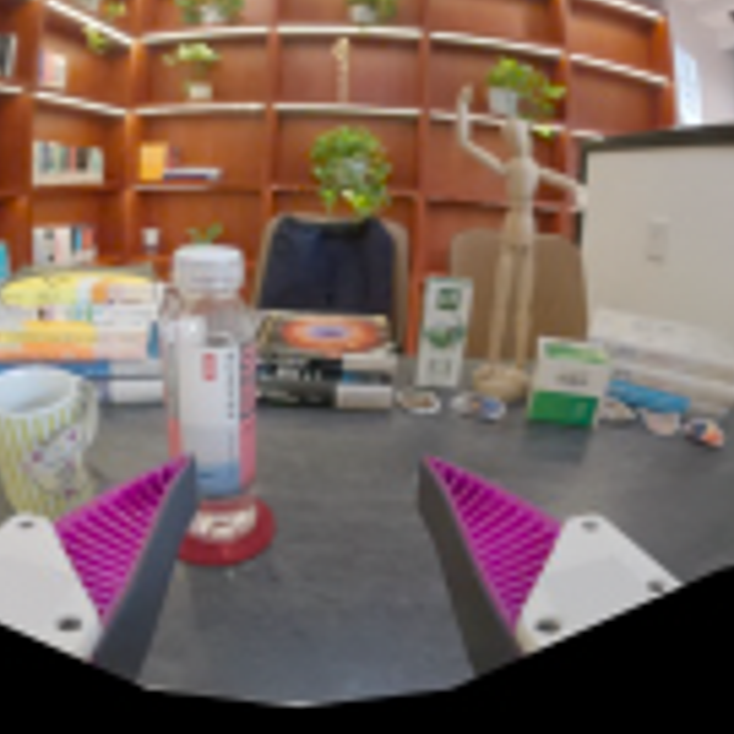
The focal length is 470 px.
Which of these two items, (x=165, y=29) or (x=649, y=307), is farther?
(x=165, y=29)

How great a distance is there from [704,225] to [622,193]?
1.244 ft

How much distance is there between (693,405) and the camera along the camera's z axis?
498 millimetres

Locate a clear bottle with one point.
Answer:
(214, 421)

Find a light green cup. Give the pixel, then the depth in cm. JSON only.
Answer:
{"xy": [40, 437], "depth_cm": 25.9}

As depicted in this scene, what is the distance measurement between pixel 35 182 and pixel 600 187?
222.2 cm

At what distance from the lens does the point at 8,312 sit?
1.449 ft

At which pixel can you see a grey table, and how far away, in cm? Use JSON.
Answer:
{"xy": [345, 568], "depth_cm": 30.4}

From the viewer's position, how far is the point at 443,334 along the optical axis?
568mm

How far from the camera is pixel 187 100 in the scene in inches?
86.42

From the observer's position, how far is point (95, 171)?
6.856 feet

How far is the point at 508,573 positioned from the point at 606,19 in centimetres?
313.9

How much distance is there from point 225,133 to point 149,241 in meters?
0.78

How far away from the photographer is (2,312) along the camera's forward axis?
17.28 inches

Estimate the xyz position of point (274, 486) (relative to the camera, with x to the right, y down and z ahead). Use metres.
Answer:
(-0.074, 0.102, 0.384)

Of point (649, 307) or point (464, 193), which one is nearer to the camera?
point (649, 307)

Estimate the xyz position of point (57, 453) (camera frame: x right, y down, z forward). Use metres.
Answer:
(-0.205, 0.070, 0.271)

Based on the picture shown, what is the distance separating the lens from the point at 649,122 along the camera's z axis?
2230mm

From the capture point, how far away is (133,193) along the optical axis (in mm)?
2307

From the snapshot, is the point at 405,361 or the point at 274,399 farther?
the point at 405,361
